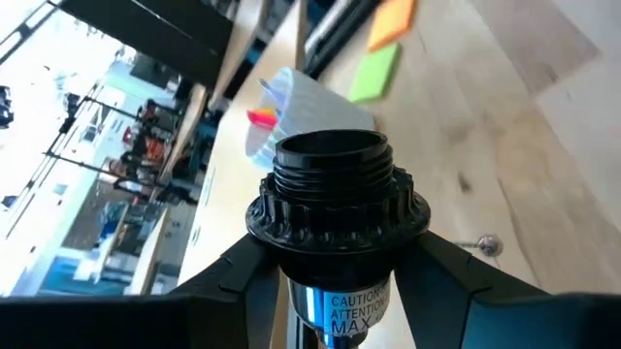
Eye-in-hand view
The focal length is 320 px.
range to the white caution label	8.9 centimetres
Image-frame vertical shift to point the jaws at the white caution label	down
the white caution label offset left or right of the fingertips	0.2 centimetres to the right
